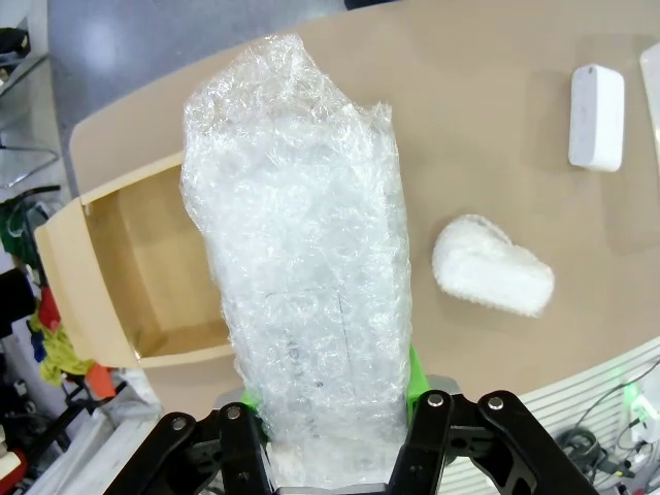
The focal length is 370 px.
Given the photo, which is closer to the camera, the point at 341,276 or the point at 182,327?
the point at 341,276

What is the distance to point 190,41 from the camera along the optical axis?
124.8 cm

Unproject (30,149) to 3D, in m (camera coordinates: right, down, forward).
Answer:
(-1.487, -0.513, 1.365)

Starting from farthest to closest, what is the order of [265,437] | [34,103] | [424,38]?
[34,103], [424,38], [265,437]

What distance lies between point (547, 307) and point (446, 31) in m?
0.409

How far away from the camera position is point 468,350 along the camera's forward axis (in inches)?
19.89

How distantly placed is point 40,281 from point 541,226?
1808 mm

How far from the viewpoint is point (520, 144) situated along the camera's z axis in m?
0.436

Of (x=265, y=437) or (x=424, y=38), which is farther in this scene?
(x=424, y=38)

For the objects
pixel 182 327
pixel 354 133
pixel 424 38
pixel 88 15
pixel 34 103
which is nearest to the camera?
pixel 354 133

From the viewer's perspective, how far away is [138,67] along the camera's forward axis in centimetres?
128.0

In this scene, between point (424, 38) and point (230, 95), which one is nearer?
point (230, 95)

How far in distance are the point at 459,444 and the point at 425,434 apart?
0.017m

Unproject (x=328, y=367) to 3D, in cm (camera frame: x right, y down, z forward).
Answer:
(-0.1, 3.3, 10.5)

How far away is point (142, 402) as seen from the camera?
1631 mm

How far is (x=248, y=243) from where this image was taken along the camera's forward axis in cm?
9.3

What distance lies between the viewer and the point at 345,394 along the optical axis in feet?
0.355

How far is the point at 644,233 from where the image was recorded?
0.443m

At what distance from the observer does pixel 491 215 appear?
0.460 metres

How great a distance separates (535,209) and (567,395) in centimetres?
48.5

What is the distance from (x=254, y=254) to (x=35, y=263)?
1747 millimetres

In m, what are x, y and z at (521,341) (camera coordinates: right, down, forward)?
(0.281, 0.132, 0.497)

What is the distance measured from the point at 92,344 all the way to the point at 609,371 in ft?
3.315
